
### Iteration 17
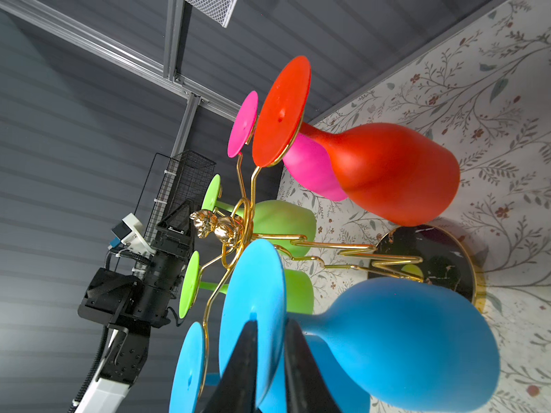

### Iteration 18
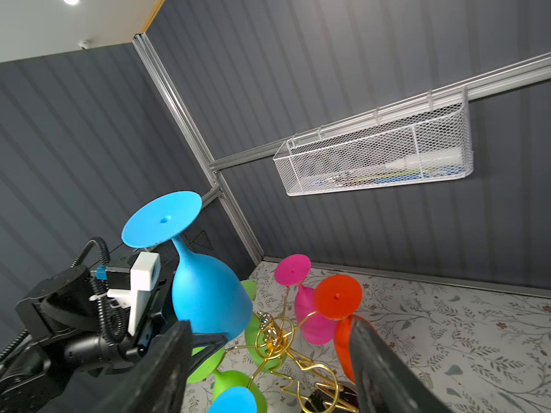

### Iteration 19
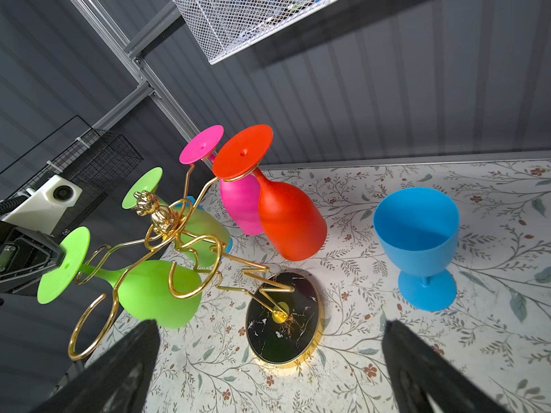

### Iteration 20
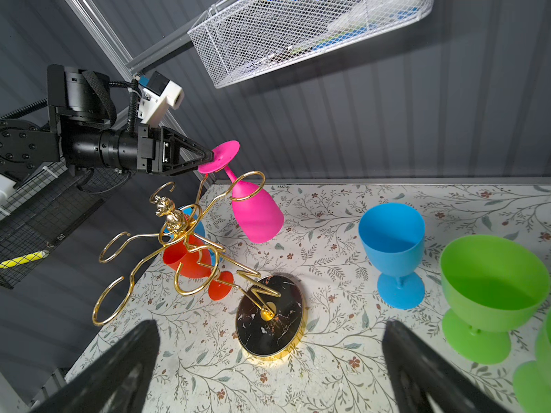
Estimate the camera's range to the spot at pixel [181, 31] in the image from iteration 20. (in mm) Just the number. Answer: 559
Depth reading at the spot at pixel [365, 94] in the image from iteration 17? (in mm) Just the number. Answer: 569
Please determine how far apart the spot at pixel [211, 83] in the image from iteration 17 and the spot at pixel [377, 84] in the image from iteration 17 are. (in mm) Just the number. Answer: 510
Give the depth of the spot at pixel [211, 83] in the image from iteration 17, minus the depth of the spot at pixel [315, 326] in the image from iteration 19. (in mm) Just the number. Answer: 369
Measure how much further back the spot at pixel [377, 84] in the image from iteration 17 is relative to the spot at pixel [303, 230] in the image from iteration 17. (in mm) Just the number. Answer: 196
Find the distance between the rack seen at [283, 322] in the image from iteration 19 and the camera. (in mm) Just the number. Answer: 420
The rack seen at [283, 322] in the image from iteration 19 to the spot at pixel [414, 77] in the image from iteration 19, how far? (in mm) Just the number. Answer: 478
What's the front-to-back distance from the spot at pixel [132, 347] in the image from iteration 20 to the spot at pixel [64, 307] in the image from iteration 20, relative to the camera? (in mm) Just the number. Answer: 584
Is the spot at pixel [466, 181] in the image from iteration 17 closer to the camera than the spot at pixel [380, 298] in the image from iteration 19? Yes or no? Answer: yes
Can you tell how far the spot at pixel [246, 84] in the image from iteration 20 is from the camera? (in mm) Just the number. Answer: 610
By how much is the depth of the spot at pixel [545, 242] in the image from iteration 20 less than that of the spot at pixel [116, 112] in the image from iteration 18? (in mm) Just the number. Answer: 344
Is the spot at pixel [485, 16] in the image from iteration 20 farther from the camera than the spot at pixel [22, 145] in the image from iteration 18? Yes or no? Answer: no
